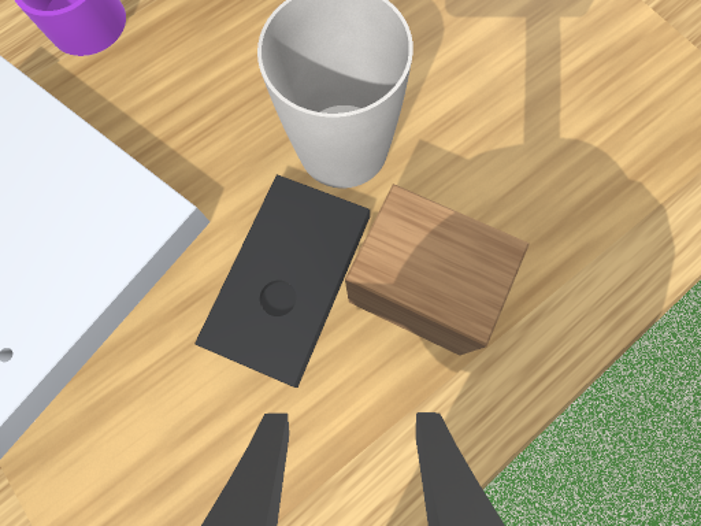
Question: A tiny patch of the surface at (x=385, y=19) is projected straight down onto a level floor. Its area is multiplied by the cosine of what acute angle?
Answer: 88°

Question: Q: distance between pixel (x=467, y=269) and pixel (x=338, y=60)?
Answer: 11 centimeters

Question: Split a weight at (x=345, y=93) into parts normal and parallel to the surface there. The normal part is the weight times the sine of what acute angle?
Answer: 6°

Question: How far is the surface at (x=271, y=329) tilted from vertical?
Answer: 90°

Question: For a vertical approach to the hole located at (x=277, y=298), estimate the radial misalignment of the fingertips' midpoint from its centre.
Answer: 6 centimeters

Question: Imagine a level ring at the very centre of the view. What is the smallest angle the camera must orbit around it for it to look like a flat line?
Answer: 75°

